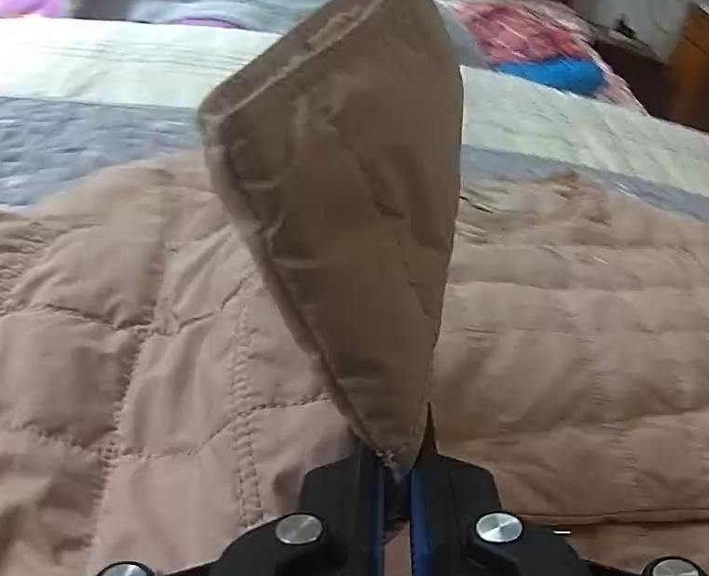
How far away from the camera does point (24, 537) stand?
0.154 metres

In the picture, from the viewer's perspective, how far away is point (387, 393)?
0.308ft

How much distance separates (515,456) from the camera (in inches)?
8.47

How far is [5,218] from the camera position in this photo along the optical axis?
255 mm

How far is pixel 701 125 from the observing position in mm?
2234

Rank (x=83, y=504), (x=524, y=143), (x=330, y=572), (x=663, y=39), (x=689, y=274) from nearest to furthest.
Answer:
(x=330, y=572) < (x=83, y=504) < (x=689, y=274) < (x=524, y=143) < (x=663, y=39)

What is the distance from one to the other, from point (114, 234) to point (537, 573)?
247 mm

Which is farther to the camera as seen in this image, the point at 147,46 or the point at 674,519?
the point at 147,46

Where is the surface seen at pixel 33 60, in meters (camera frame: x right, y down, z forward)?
(-0.302, -0.206, 0.439)

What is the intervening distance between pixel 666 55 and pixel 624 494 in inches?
116.06

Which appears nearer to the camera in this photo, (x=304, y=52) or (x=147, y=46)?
(x=304, y=52)

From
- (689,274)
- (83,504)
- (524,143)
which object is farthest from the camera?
(524,143)

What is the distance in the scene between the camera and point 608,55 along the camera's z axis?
86.91 inches

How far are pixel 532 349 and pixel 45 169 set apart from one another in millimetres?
309

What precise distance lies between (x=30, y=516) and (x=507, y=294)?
0.244 metres

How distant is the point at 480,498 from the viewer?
88 millimetres

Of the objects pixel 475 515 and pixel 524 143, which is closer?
pixel 475 515

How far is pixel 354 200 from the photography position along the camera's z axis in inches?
3.43

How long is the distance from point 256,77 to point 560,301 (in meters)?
0.258

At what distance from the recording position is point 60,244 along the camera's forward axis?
0.248m

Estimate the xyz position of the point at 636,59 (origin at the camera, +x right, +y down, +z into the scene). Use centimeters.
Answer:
(128.6, -105.1, 224.0)

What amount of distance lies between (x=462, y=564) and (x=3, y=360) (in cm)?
19.6

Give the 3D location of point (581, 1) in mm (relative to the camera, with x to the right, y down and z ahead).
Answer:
(1063, -1365, 2307)
